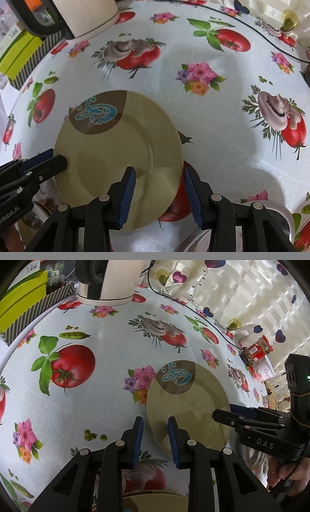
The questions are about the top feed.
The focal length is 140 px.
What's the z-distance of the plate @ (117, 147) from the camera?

Its depth is about 5.6 in.

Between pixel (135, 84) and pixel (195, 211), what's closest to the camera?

Pixel (195, 211).

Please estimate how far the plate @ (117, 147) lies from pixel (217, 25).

Approximately 10.7 in.

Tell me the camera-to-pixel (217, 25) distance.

Close to 8.0 in.

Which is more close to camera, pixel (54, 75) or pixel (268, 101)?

The nearer one is pixel (268, 101).

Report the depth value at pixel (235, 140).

Estimated at 5.3 in.

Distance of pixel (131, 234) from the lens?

Approximately 4.6 in.

